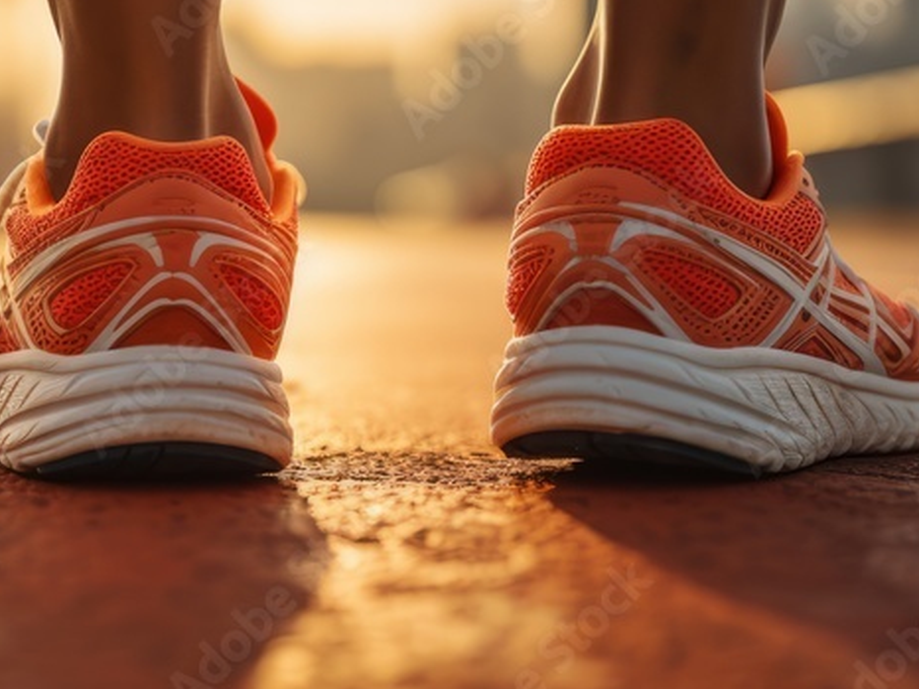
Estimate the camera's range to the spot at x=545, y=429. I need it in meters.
Measured from the camera, the spot at x=545, y=429 is 0.567 m away.
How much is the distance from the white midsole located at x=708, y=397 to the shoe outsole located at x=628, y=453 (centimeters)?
The distance from the white midsole located at x=708, y=397 to the shoe outsole located at x=628, y=453 is 3.0 cm.
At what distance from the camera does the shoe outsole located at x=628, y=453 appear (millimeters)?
The shoe outsole located at x=628, y=453 appears at a camera distance of 568 mm.
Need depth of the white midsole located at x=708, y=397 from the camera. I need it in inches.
The z-distance from the camera to the white midsole located at x=708, y=397 is 22.3 in.
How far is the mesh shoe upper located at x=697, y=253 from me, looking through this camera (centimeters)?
In camera coordinates, the mesh shoe upper located at x=697, y=253 has a depth of 58.3 cm.
